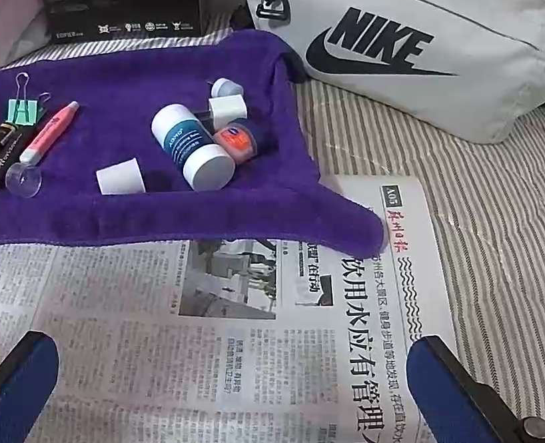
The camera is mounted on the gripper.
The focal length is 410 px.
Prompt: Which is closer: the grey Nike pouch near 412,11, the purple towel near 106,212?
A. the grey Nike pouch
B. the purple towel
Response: B.

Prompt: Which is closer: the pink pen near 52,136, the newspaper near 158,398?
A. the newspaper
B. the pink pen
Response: A.

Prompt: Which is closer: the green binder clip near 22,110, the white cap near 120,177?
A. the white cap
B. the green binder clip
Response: A.

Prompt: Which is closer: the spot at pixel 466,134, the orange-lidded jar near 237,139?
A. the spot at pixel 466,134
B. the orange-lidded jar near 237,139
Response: B.

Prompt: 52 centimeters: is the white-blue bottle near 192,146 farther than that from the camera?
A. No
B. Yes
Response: A.

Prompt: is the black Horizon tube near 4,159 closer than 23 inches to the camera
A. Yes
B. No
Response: A.

